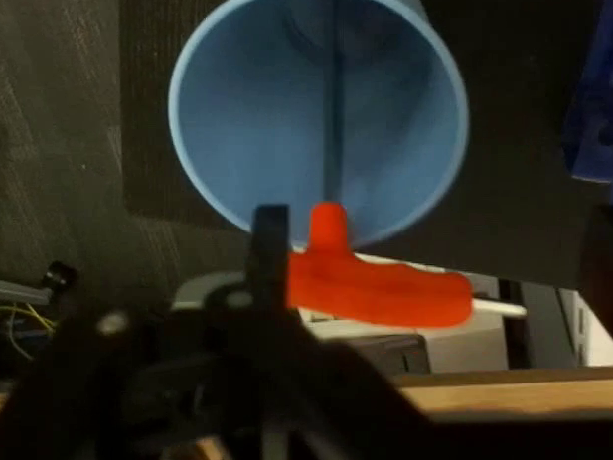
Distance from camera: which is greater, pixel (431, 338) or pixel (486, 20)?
pixel (431, 338)
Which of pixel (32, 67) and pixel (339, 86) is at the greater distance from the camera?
pixel (32, 67)
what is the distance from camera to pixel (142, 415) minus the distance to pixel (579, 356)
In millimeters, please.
-1064 millimeters
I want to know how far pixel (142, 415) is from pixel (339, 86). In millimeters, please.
220 millimeters
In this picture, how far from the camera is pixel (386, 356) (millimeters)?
1330 millimeters
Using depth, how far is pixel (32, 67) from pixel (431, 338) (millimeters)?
898 millimeters
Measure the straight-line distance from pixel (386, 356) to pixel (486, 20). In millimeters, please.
1059 millimeters
